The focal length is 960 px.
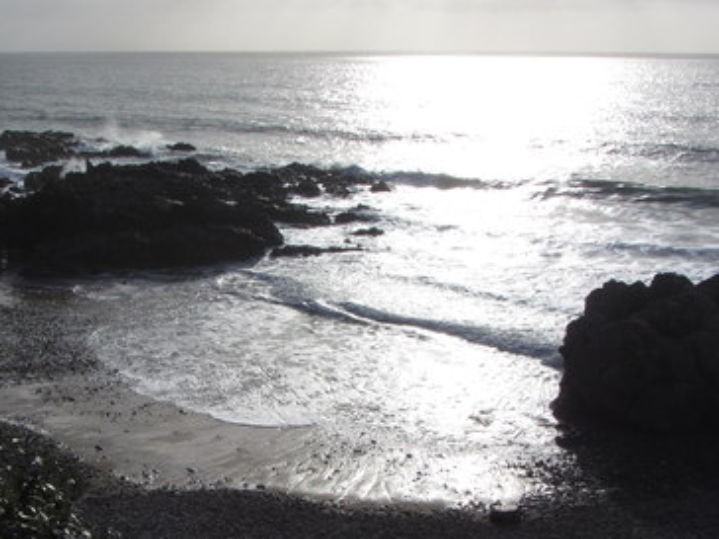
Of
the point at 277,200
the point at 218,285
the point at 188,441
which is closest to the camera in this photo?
the point at 188,441

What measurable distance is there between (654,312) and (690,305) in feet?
1.86

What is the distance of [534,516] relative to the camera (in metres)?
12.7

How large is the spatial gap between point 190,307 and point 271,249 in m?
7.27

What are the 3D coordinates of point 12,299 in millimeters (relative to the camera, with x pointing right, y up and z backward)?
(-8465, -702, -22937)

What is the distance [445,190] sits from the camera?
46.1 metres

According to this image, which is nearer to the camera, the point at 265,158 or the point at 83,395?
the point at 83,395

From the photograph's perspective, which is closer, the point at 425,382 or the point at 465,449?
the point at 465,449

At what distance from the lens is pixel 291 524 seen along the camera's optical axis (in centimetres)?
1175

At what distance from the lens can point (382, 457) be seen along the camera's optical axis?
14286mm

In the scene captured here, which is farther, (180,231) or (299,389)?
(180,231)

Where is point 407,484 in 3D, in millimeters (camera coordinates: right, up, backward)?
(678, -3014, -13393)

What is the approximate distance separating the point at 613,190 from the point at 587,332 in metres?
27.2

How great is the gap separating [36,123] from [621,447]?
63937 millimetres

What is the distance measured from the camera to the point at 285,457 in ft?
46.1

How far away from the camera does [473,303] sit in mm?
24470

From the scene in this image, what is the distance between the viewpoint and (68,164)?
4843 cm

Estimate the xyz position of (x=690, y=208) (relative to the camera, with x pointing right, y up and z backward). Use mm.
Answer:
(12641, 2288, -38544)

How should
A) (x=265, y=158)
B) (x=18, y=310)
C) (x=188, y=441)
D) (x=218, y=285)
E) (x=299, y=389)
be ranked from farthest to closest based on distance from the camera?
(x=265, y=158)
(x=218, y=285)
(x=18, y=310)
(x=299, y=389)
(x=188, y=441)

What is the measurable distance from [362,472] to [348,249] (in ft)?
58.3

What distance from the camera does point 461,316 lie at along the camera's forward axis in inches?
906

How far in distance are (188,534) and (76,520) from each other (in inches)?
270

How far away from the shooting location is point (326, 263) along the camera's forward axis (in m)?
28.9
